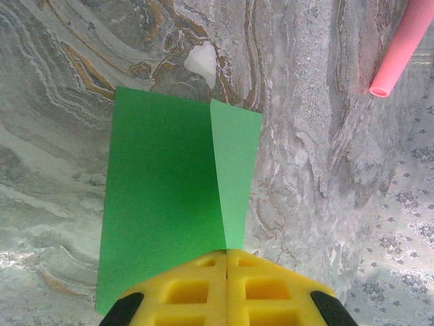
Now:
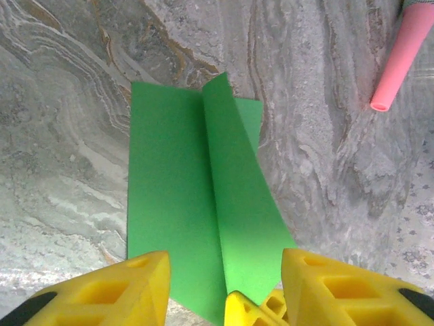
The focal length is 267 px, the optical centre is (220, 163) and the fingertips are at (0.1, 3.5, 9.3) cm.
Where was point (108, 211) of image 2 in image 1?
[50, 222]
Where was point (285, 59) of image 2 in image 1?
[289, 27]
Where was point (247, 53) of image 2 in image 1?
[244, 14]
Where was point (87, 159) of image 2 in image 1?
[12, 151]
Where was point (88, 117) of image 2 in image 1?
[11, 88]
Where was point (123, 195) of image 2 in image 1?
[72, 199]
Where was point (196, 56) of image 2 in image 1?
[178, 9]
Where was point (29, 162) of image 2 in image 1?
out of view
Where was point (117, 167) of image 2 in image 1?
[61, 161]
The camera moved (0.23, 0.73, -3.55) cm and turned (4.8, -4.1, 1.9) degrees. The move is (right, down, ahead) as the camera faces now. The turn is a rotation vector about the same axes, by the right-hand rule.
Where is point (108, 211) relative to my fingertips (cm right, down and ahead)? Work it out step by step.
Same point in image 1: (50, 222)
Lens distortion: small
With the camera's turn undone = (50, 222) rotated by (-4.8, 4.1, -1.9) degrees = (75, 248)
Parallax in y = 248 - 211 = 37 px
Pixels from centre = 248 - 163 = 85 px
Depth = (focal length * move down - pixels from centre * move ahead) / parallax = (267 * 0.73 - 85 * (-3.55)) / 37 = (194.91 - (-301.75)) / 37 = 496.66 / 37 = 13.4 cm
Right of the camera = (x - centre x) * depth / focal length = (108 - 220) * 13.4 / 267 = -5.6 cm
Down from the camera = (y - centre y) * depth / focal length = (211 - 163) * 13.4 / 267 = 2.4 cm
Offset = (right, down, depth) - fingertips = (-5.6, 2.4, 13.4) - (0.1, 3.5, 9.3) = (-5.7, -1.1, 4.1) cm
If I closed now, would that point be between the fingertips? no
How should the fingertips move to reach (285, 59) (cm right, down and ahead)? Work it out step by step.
Same point in image 1: (289, 27)
Lens distortion: small
With the camera's turn undone = (289, 27) rotated by (-4.8, 4.1, -1.9) degrees = (303, 49)
Parallax in x = 303 - 285 = 18 px
Pixels from centre = 303 - 220 = 83 px
Depth = (focal length * move right - pixels from centre * move ahead) / parallax = (267 * 0.23 - 83 * (-3.55)) / 18 = (61.41 - (-294.65)) / 18 = 356.06 / 18 = 19.8 cm
Right of the camera = (x - centre x) * depth / focal length = (285 - 220) * 19.8 / 267 = 4.8 cm
Down from the camera = (y - centre y) * depth / focal length = (59 - 163) * 19.8 / 267 = -7.7 cm
Offset = (right, down, depth) - fingertips = (4.8, -7.7, 19.8) - (0.1, 3.5, 9.3) = (4.7, -11.2, 10.5) cm
If I closed now, would that point be between the fingertips? no
